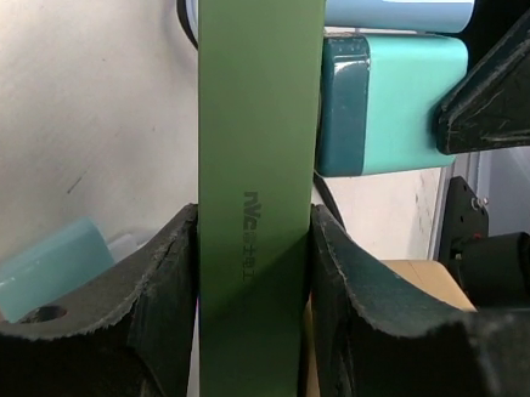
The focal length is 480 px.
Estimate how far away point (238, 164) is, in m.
0.109
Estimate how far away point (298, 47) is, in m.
0.104
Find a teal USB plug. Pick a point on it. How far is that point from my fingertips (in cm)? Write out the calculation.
Where the fingertips would meet: at (257, 210), depth ≈ 14.8 cm
Teal USB plug: at (385, 83), depth ≈ 13.1 cm
Ahead = object depth - fingertip depth = 13.1 - 14.8 = -1.7 cm
Right of the fingertips ≈ 3.6 cm
Down from the fingertips ≈ -3.8 cm
Total distance = √(ahead² + right² + down²) = √((-1.7)² + 3.6² + (-3.8)²) = 5.5 cm
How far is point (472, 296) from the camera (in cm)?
40.1
